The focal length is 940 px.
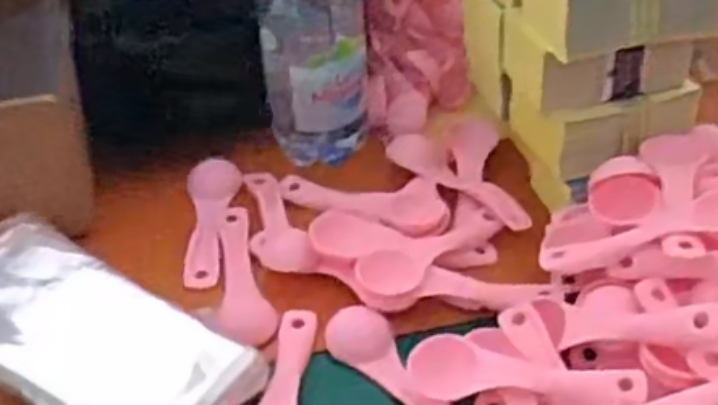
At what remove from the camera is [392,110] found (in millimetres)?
640

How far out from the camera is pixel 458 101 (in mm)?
660

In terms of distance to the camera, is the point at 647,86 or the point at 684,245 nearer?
the point at 684,245

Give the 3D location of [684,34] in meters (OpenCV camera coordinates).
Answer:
(0.188, -0.096, 0.542)

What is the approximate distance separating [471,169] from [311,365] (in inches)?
7.05

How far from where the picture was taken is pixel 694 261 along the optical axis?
0.468m

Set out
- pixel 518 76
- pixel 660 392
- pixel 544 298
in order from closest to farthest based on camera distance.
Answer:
pixel 660 392, pixel 544 298, pixel 518 76

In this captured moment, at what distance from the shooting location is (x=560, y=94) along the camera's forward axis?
53.4cm

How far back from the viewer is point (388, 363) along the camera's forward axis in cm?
50.1

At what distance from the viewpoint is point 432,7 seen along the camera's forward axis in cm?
66.0

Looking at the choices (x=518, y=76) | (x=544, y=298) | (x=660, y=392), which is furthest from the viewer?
(x=518, y=76)

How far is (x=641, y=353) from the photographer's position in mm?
468

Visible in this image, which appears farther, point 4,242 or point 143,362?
point 4,242

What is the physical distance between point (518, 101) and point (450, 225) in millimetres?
87

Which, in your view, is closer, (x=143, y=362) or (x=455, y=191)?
(x=143, y=362)

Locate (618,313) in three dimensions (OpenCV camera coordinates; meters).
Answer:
(0.131, 0.056, 0.478)

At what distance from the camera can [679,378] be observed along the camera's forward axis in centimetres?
45.0

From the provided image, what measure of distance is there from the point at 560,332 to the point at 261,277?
17.3 centimetres

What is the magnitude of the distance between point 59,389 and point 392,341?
174 mm

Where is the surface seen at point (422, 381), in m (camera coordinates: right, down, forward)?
(0.032, 0.090, 0.475)

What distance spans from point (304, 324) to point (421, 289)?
0.067 metres

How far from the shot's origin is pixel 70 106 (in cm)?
59.4

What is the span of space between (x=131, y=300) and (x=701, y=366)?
0.285 metres
